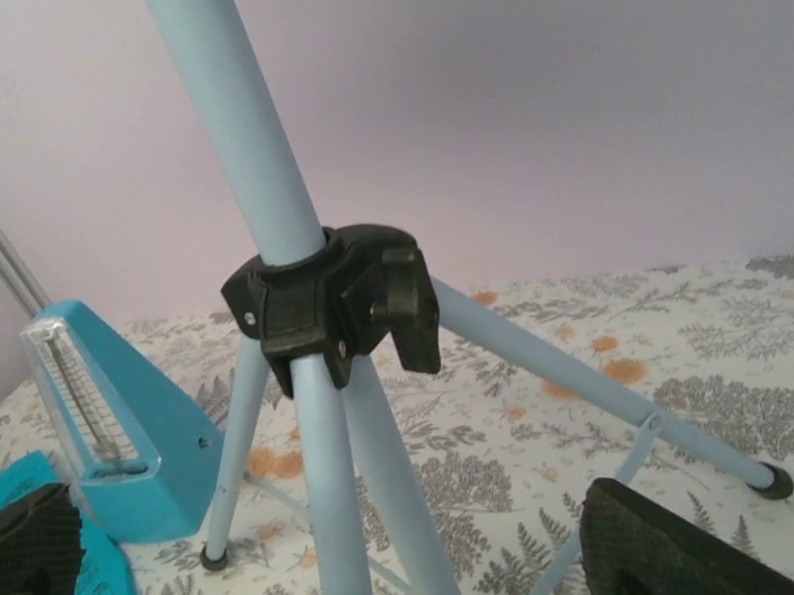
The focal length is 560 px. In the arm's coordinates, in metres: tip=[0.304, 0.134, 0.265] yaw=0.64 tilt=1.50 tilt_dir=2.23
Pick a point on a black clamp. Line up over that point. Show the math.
Black clamp: pixel (335, 294)
Going straight down, the gripper lands: below the image
Gap right in the image ≈ 0.001 m
Gap up in the image ≈ 0.074 m
Image right, in the arm's axes = (cos(yaw), sin(yaw)) = (cos(0.64), sin(0.64)) = (0.802, 0.597)
Image up, in the arm's axes = (-sin(yaw), cos(yaw)) = (-0.597, 0.802)
Move = gap right * image right + gap up * image up = 0.001 * (0.802, 0.597) + 0.074 * (-0.597, 0.802) = (-0.043, 0.060) m
Target = tip + move = (0.304, 0.134) + (-0.043, 0.060) = (0.261, 0.194) m
Length of the move = sqrt((-0.043)^2 + 0.060^2) = 0.074 m
Lined up to begin with (within 0.02 m)? 0.074 >= 0.02, so no
